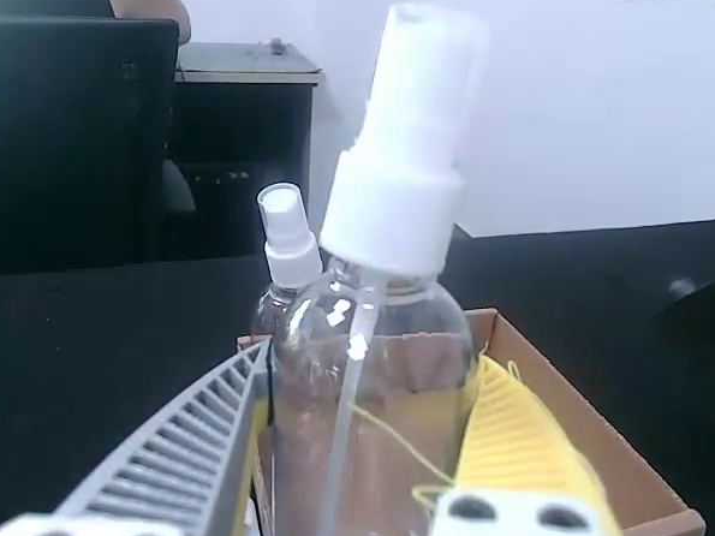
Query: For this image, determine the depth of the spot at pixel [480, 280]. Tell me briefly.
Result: Approximately 18.1 inches.
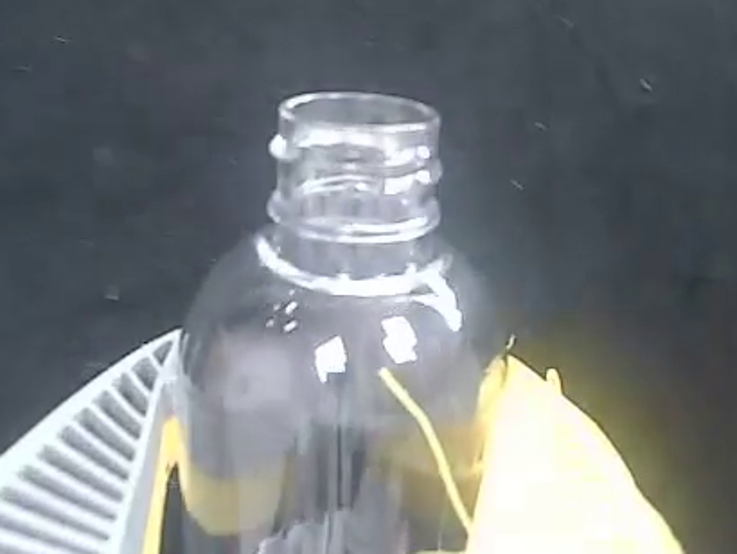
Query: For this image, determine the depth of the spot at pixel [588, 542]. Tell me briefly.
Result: Approximately 3.6 inches.
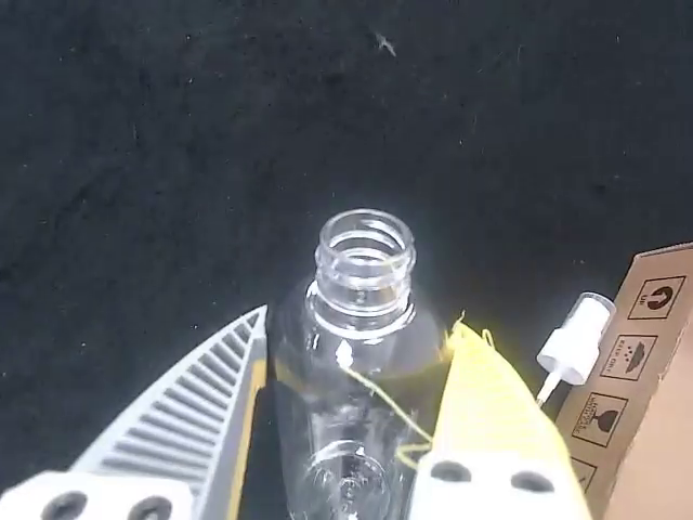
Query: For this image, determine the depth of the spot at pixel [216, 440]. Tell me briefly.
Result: Approximately 3.5 inches.
